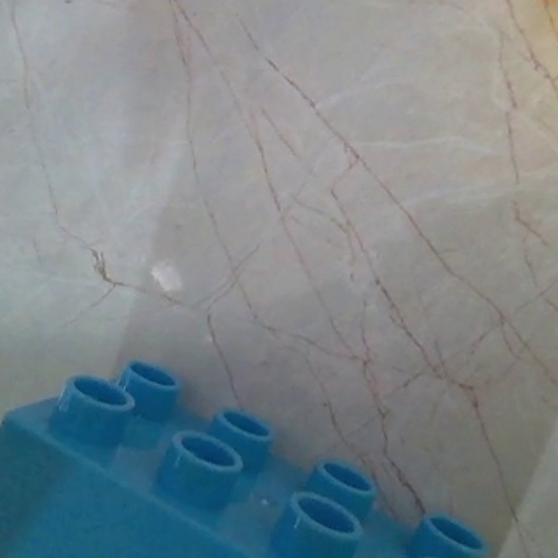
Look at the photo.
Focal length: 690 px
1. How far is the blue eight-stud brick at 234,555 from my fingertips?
18mm
